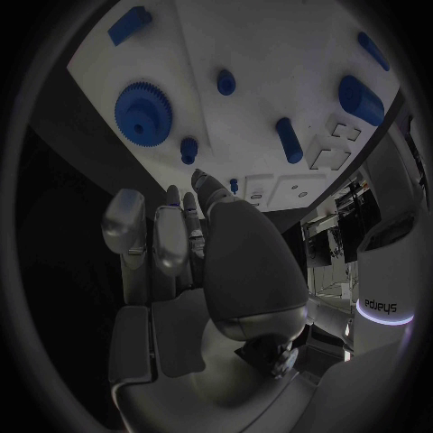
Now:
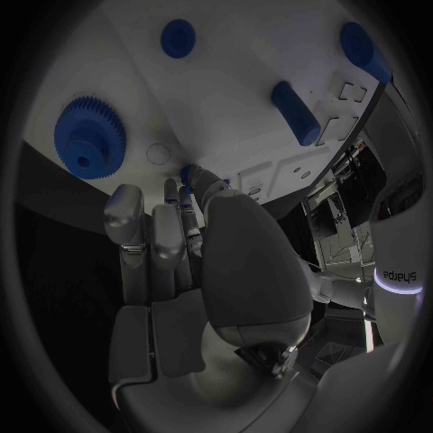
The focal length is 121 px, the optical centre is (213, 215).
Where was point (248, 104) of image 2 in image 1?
[259, 128]
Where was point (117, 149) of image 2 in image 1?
[165, 130]
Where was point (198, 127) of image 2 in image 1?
[224, 134]
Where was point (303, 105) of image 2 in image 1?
[294, 136]
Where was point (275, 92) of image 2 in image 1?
[278, 124]
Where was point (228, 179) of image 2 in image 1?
[236, 179]
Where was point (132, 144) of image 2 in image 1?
[174, 130]
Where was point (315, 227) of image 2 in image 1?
[310, 254]
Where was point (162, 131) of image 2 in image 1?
[198, 128]
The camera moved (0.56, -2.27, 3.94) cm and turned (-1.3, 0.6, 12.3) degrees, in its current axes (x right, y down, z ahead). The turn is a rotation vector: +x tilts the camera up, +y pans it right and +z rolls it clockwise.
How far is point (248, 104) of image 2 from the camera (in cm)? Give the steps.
Same point in image 1: (259, 128)
Lens distortion: too large to triangulate
Depth ≈ 6.9 cm
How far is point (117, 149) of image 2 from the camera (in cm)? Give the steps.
Same point in image 1: (165, 130)
Lens distortion: too large to triangulate
Depth ≈ 6.9 cm
